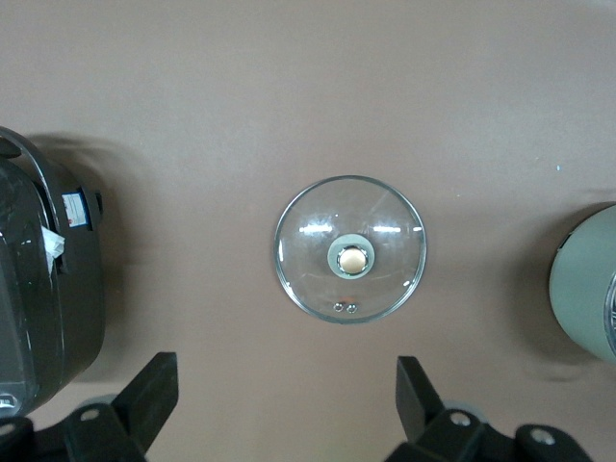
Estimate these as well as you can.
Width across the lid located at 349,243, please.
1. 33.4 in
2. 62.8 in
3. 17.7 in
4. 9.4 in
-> 4.
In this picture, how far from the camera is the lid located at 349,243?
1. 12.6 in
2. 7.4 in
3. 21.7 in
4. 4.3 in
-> 3.
